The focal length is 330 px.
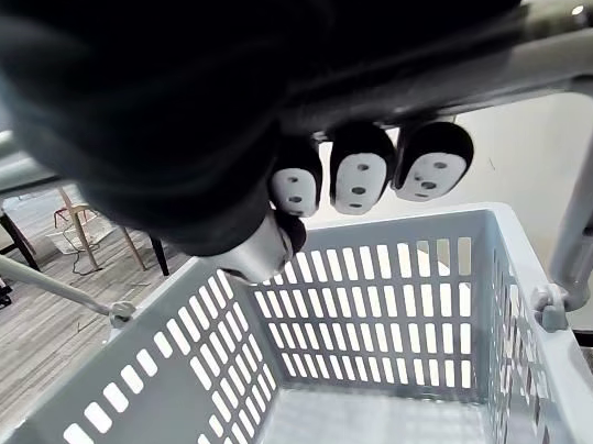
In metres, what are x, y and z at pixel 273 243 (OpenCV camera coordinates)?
(-0.007, 0.006, 0.094)

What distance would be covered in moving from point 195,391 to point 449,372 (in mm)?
228

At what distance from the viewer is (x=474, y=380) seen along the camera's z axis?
30.2cm

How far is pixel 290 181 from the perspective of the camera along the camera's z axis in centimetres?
8.3

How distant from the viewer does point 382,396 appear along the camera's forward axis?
0.344m

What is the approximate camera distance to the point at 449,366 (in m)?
0.308

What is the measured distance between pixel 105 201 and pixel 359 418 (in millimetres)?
340

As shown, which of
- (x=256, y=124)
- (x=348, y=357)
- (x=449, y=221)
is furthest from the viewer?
(x=348, y=357)

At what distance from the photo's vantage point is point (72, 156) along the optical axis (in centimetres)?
6.0

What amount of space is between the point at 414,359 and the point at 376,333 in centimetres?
4.2

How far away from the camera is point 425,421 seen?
0.309 metres

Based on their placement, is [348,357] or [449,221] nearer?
[449,221]

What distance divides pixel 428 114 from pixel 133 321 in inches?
9.09

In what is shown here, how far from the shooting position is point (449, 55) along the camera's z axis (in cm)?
5.8

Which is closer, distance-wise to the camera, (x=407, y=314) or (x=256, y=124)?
(x=256, y=124)

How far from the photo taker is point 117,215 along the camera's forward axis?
0.241 feet

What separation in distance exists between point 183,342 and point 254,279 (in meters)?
0.197

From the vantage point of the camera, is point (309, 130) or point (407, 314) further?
point (407, 314)

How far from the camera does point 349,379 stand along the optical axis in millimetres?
360

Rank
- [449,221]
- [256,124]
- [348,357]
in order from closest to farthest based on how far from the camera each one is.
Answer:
1. [256,124]
2. [449,221]
3. [348,357]

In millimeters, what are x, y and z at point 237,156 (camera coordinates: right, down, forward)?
(-11, -12, 63)

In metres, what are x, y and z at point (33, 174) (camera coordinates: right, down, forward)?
(-0.083, -0.015, 0.103)

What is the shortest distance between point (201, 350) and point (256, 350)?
87mm
